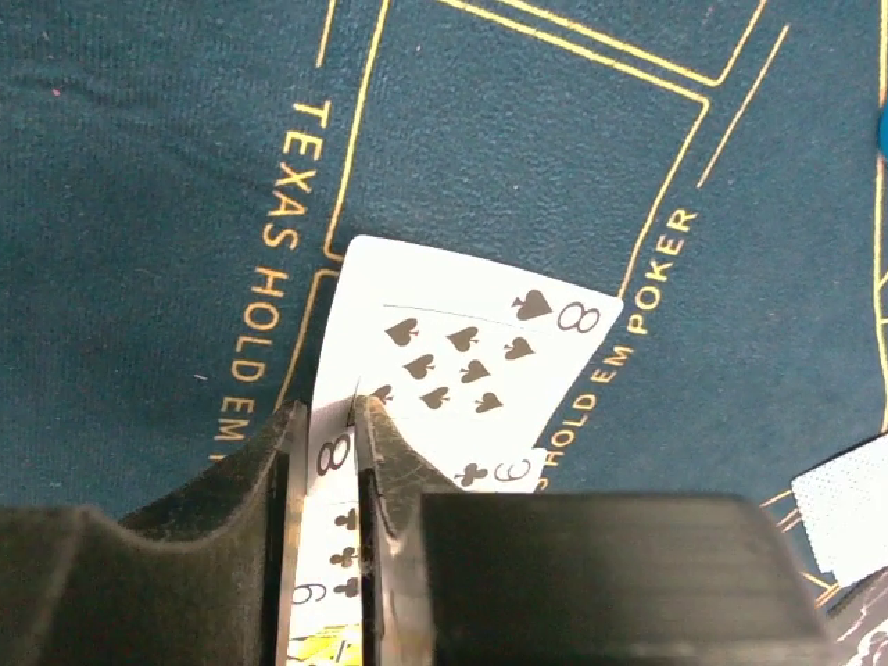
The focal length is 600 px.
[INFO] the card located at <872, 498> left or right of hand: Right.
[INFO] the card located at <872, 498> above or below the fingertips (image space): Below.
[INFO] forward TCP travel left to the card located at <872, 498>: 1 in.
